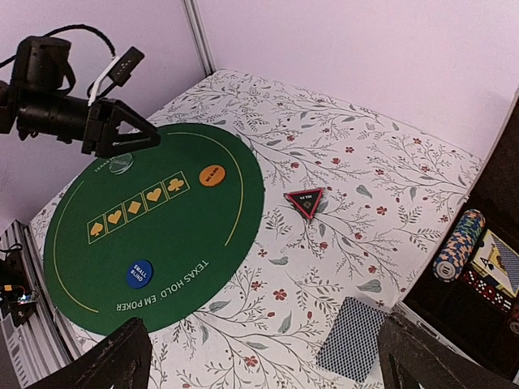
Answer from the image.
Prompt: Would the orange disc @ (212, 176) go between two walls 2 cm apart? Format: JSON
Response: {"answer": false}

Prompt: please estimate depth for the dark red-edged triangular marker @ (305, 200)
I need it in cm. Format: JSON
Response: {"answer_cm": 42.3}

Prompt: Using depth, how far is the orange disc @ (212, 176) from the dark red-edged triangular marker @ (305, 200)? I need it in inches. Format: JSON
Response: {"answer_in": 7.1}

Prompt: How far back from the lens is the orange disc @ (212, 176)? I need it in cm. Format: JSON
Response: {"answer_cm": 49.8}

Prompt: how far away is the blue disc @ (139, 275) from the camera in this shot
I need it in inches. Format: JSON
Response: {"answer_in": 15.2}

